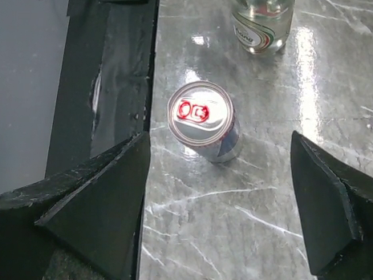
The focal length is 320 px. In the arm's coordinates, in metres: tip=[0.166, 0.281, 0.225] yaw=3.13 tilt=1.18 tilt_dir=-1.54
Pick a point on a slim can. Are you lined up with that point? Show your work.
Slim can: at (201, 120)
Spot straight below the gripper: (245, 175)
Offset right in the image ≈ -0.025 m
Offset up in the image ≈ 0.030 m
Image right, in the arm's axes = (cos(yaw), sin(yaw)) = (cos(3.13), sin(3.13)) = (-1.000, 0.012)
Image up, in the arm's axes = (-sin(yaw), cos(yaw)) = (-0.012, -1.000)
Move = offset right × image right + offset up × image up = -0.025 × (-1.000, 0.012) + 0.030 × (-0.012, -1.000) = (0.025, -0.030) m
Goal = tip + move = (0.166, 0.281) + (0.025, -0.030) = (0.191, 0.251) m
Distance to move = √(0.025² + (-0.030)²) = 0.039 m
Lined up (within 0.02 m)? 0.039 ≥ 0.02, so no
